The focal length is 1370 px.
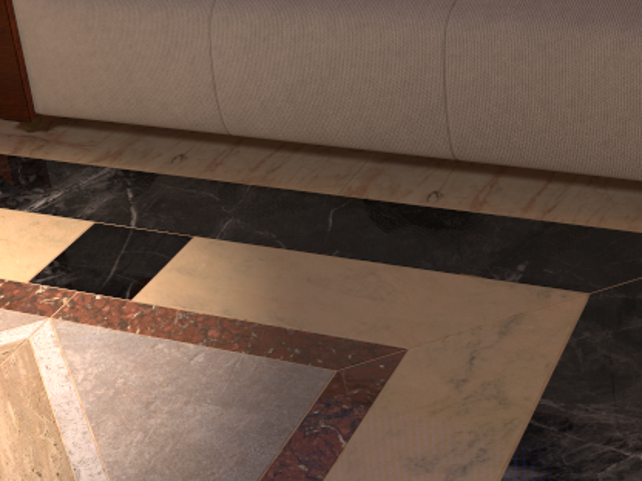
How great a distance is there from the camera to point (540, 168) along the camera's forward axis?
2.72 meters

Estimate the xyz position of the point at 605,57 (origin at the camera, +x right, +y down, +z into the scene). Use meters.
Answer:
(0.53, -0.34, 2.52)

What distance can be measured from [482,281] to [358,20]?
0.60 m

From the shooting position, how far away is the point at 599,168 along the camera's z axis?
265 cm

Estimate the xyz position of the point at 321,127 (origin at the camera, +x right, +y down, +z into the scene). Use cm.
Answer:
(0, -24, 286)

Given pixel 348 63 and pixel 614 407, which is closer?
pixel 614 407

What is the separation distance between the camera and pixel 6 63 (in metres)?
3.15

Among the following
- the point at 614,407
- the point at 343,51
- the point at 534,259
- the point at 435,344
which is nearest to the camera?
the point at 614,407

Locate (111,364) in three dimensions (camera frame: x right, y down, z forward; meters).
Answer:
(-0.36, 0.21, 2.39)

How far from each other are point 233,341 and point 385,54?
683 mm

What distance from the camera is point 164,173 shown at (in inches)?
119

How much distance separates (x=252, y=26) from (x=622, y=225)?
2.80 ft

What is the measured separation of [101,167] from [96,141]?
146mm

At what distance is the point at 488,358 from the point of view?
2.29 metres

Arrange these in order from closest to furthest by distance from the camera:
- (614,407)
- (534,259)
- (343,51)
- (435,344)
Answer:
(614,407) → (435,344) → (534,259) → (343,51)

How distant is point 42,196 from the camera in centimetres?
297

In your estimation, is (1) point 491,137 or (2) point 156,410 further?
(1) point 491,137

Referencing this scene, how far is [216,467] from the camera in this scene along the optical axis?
6.95 feet

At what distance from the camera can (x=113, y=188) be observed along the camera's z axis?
2.97m

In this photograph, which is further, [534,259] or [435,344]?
[534,259]

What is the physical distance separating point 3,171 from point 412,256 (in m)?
1.05

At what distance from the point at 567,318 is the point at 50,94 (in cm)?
140

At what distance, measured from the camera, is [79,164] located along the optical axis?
3097 millimetres
